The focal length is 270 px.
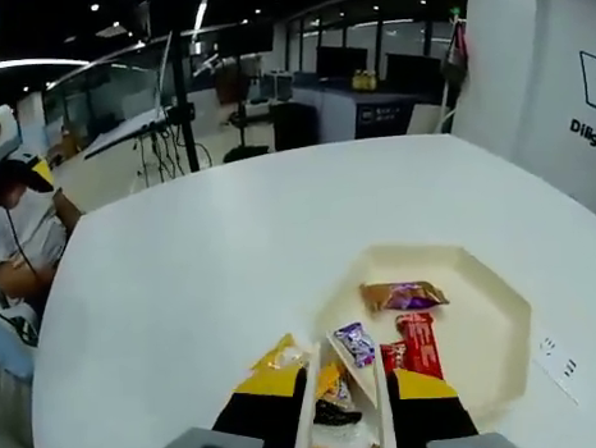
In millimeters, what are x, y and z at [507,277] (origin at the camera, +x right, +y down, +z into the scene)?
(269, 65, 268)

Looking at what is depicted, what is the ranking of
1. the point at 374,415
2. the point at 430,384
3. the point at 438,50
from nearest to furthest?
the point at 430,384 < the point at 374,415 < the point at 438,50

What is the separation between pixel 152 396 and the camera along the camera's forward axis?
0.186 m

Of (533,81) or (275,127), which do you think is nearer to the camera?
(533,81)

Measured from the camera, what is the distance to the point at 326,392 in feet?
0.580

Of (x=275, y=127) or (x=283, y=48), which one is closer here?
(x=275, y=127)

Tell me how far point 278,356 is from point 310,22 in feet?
19.671

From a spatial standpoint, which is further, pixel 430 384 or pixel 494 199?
pixel 494 199

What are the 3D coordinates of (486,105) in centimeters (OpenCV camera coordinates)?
(152.4, -105.7, 171.1)

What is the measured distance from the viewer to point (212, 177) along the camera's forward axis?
1.866 feet

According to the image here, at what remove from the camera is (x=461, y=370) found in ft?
0.585

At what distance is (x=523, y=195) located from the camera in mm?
462

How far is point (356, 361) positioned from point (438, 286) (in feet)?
0.452

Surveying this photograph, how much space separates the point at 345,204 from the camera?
43.4 centimetres

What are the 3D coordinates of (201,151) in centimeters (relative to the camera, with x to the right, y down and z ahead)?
(-124.2, -92.3, 320.6)

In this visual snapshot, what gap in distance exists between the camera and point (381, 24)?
10.454 feet

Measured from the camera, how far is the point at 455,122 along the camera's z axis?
207.1 centimetres

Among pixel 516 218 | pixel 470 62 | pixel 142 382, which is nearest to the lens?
pixel 142 382

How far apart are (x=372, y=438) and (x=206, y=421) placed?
13.5 centimetres

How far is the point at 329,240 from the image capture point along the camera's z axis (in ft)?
1.178

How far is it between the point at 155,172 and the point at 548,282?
133.30 inches

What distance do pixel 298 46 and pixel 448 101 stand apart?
3994mm

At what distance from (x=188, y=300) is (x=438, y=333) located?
0.269 m
